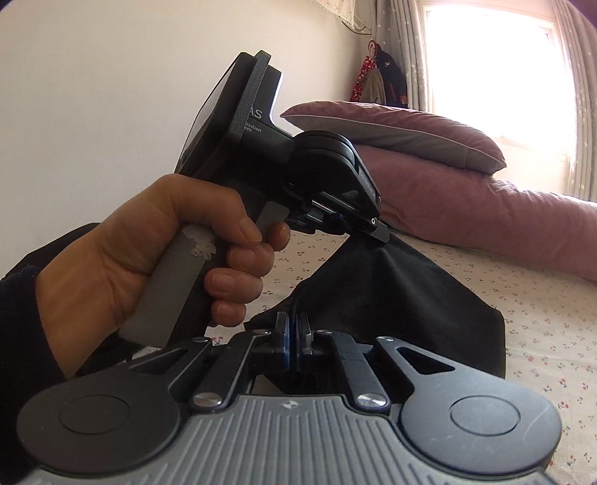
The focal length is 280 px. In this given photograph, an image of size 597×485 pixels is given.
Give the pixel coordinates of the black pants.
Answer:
(403, 298)

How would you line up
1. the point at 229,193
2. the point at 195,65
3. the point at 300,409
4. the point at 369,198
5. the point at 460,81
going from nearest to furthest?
the point at 300,409 → the point at 229,193 → the point at 369,198 → the point at 195,65 → the point at 460,81

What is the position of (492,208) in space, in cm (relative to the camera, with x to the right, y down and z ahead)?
(44.4, -10.6, 49.2)

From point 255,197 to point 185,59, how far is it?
1.373 metres

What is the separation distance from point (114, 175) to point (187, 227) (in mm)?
1164

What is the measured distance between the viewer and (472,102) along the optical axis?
1.837m

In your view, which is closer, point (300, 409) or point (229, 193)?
point (300, 409)

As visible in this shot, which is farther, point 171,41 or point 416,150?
point 171,41

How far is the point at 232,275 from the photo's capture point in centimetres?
15.2

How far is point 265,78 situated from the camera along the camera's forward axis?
0.490 ft

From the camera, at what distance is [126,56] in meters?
0.818

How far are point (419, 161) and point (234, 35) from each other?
1315mm

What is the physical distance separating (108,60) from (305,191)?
1.257 m

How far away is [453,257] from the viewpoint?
52.2 cm

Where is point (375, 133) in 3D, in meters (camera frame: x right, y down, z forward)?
(0.242, -0.353, 0.721)

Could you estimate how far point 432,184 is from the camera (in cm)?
57.2

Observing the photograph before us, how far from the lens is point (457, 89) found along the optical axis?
1.870m

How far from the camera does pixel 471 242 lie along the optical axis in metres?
0.538
